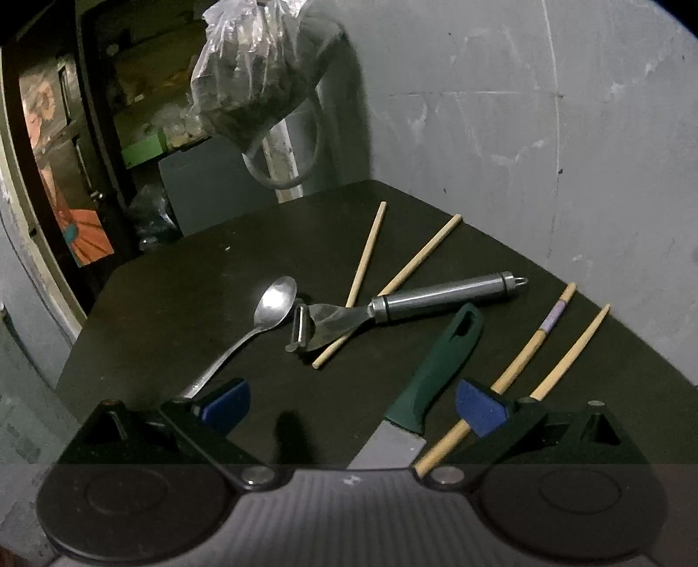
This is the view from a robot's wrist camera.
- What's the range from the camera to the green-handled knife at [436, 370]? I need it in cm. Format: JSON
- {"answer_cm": 17.2}
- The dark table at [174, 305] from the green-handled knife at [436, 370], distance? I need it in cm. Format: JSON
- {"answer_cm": 27.0}
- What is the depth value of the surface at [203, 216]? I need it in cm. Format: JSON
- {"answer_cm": 103.6}
